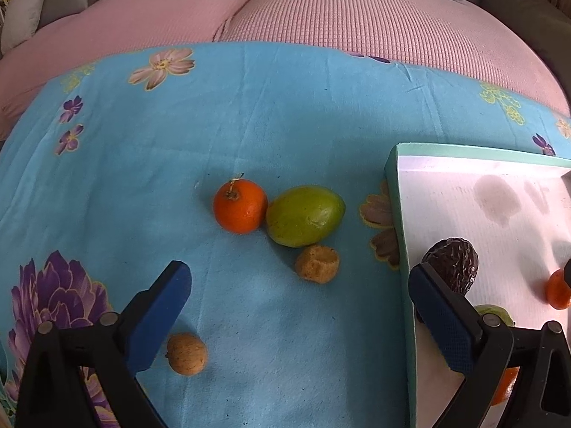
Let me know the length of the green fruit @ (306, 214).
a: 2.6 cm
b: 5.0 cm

b: 5.0 cm

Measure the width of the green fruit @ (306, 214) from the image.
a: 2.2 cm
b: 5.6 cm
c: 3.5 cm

c: 3.5 cm

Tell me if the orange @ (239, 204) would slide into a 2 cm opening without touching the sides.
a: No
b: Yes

a: No

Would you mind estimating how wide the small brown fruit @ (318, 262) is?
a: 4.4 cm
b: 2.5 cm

b: 2.5 cm

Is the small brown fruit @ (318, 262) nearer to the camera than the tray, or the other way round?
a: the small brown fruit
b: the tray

a: the small brown fruit

